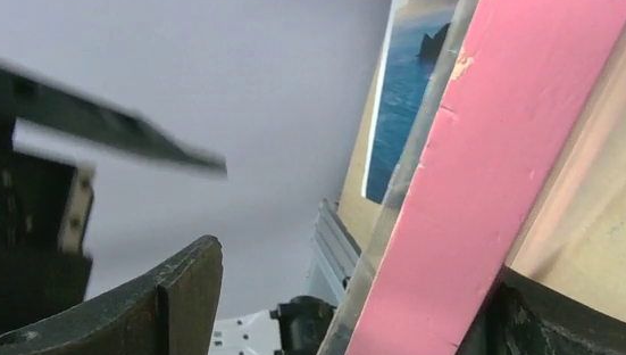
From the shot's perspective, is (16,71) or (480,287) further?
(16,71)

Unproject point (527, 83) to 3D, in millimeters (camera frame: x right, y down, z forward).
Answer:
(36, -16, 80)

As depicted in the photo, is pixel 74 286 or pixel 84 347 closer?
pixel 84 347

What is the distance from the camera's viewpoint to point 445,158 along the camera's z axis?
0.087m

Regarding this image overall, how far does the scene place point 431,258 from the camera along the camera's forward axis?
0.299 feet

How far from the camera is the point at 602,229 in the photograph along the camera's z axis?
13.74 inches

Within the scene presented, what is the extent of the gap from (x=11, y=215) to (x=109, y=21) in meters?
0.489

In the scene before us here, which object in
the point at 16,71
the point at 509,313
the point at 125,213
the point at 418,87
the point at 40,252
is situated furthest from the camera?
the point at 125,213

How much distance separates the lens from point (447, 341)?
93 mm

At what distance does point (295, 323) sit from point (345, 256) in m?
0.221

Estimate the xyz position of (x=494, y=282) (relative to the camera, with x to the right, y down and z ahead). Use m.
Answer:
(0.034, 0.020, 0.091)

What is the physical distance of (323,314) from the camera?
0.564 meters

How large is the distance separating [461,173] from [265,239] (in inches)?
30.55

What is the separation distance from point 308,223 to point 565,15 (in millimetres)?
793

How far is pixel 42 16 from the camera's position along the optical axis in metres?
0.623

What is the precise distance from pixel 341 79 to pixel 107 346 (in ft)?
2.353

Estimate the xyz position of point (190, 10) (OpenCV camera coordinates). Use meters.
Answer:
(-0.161, -0.220, 0.668)

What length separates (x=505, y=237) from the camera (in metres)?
0.086

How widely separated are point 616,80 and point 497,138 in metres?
0.335

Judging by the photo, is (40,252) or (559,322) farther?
(40,252)

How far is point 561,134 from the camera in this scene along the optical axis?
8.0cm

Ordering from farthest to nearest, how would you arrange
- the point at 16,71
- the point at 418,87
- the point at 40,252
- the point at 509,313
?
the point at 418,87
the point at 40,252
the point at 16,71
the point at 509,313

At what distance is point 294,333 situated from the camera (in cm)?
54.5
